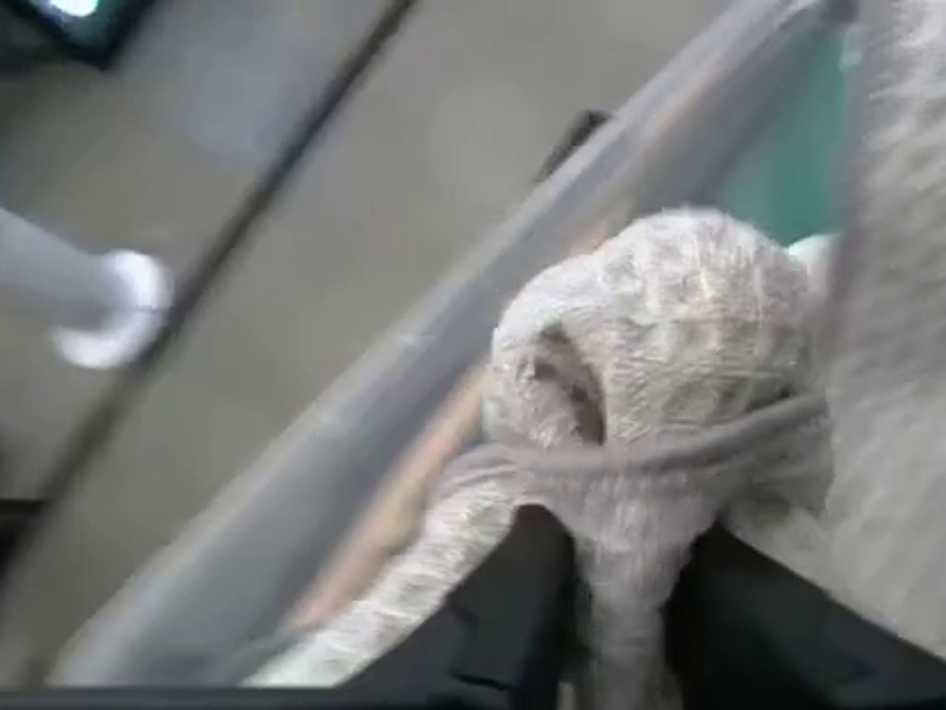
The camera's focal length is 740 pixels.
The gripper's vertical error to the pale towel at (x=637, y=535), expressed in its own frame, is 0.011m up.
